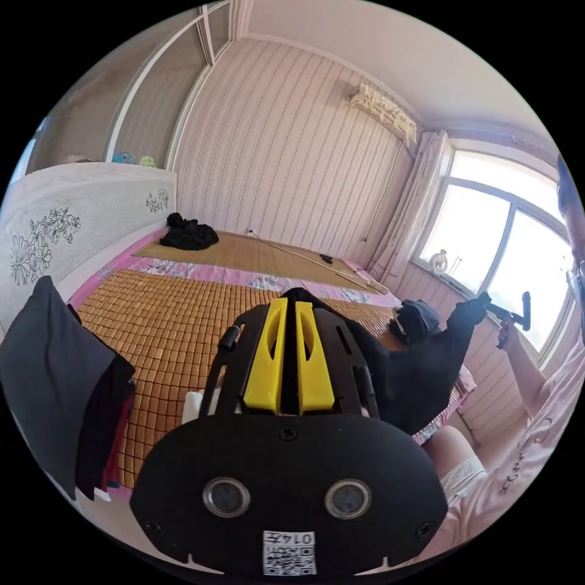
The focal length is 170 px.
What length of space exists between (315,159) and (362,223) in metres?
1.198

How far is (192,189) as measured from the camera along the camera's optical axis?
1596 mm

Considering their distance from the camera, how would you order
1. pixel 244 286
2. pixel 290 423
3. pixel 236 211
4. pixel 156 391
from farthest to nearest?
1. pixel 236 211
2. pixel 244 286
3. pixel 156 391
4. pixel 290 423

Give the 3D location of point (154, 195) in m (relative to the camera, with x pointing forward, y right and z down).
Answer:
(1.064, -1.251, -0.928)

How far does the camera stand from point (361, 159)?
5.956ft

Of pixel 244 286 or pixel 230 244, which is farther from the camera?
pixel 230 244

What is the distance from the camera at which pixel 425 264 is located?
2133mm

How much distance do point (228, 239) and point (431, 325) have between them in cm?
199.8

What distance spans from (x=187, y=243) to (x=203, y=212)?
2.743ft

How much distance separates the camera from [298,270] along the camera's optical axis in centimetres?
158.8

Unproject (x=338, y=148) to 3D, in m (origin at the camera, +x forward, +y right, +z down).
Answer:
(1.680, 0.583, -1.952)

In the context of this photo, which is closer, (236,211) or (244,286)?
(244,286)

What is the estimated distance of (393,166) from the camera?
1.913m

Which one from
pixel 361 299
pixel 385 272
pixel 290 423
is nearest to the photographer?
pixel 290 423

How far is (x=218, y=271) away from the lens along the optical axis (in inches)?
43.02

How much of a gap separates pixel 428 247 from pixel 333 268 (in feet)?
5.494

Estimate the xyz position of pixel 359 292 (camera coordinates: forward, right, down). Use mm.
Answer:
(1613, 648, -64)

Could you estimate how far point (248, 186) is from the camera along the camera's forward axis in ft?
5.847

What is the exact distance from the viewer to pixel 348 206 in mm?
2227

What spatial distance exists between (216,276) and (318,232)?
1775mm

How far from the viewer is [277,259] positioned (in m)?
1.664

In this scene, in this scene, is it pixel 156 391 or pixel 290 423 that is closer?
pixel 290 423

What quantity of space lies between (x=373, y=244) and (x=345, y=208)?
33.35 inches
